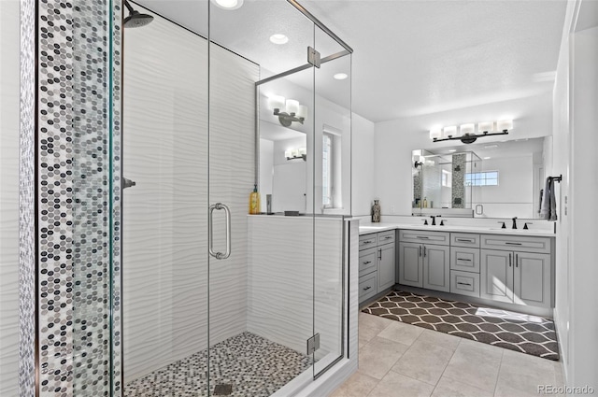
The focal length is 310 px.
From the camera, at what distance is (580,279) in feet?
5.14

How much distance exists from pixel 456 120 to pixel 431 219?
1433 millimetres

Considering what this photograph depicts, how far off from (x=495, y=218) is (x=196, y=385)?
13.0ft

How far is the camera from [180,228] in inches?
70.1

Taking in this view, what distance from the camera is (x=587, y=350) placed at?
60.4 inches

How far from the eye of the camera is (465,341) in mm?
2721

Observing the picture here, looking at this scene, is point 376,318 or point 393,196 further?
point 393,196

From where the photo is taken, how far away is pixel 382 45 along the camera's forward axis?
257 cm

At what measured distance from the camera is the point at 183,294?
1.82m

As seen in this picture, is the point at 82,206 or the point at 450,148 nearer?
the point at 82,206

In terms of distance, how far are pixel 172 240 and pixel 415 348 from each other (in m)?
2.13

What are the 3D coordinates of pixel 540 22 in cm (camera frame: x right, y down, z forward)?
(172, -125, 222)

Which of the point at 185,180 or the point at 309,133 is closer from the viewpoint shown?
the point at 185,180

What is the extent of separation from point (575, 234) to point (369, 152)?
3.51 metres

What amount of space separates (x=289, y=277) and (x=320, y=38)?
66.7 inches

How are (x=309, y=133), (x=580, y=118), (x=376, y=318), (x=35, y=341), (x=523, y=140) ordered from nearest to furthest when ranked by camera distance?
(x=35, y=341), (x=580, y=118), (x=309, y=133), (x=376, y=318), (x=523, y=140)

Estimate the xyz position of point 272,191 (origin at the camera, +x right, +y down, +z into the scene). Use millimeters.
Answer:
(-170, -42, 1982)

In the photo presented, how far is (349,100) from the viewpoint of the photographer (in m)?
2.54

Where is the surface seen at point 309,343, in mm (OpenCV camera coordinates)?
(73, 988, 2119)

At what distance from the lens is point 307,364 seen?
2035mm

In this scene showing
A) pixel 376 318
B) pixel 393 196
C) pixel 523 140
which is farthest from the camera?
pixel 393 196

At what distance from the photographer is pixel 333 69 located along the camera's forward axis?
2355mm

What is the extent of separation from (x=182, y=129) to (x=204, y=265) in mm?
789
